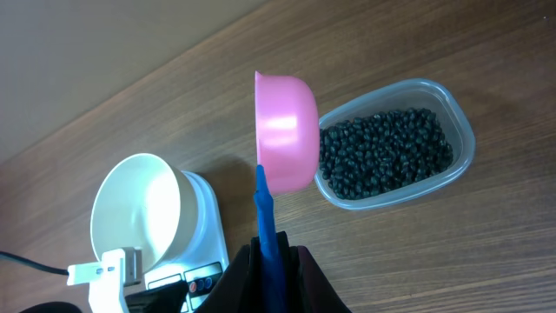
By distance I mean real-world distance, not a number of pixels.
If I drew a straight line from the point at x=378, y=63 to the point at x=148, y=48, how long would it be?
Approximately 42.6 cm.
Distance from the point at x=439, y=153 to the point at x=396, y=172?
It's about 5.1 cm.
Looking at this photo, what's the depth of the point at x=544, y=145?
Roughly 29.9 cm.
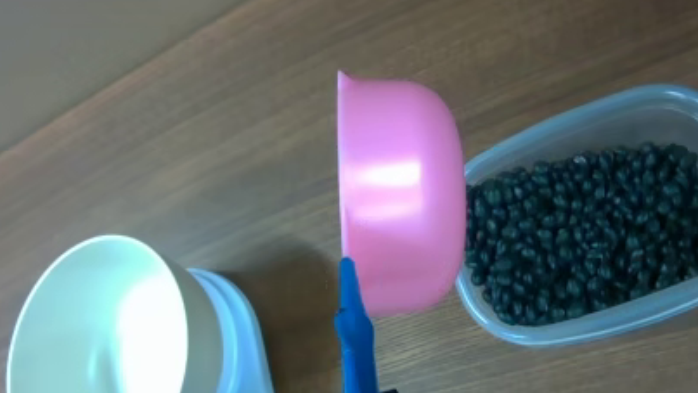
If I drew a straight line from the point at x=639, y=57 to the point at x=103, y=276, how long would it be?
Approximately 42.0 cm.
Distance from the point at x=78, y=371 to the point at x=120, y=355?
It's about 3.2 cm.
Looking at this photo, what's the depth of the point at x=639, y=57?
Roughly 37.8 cm.
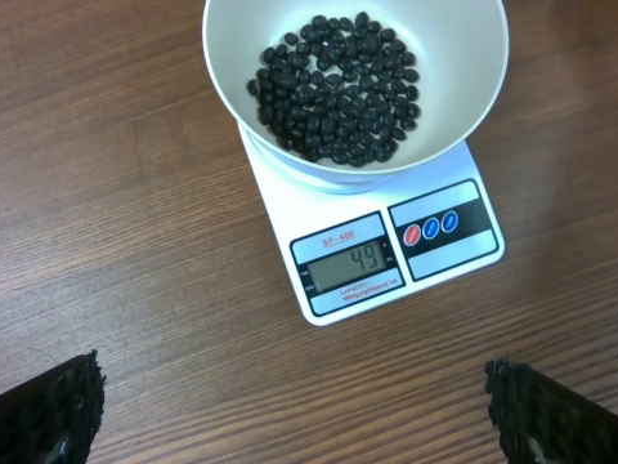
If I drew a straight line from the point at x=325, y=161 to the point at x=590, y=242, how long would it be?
Approximately 21.5 cm.
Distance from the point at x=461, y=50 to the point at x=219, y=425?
It's about 29.5 cm.
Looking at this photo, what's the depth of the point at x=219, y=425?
Roughly 28.7 cm.
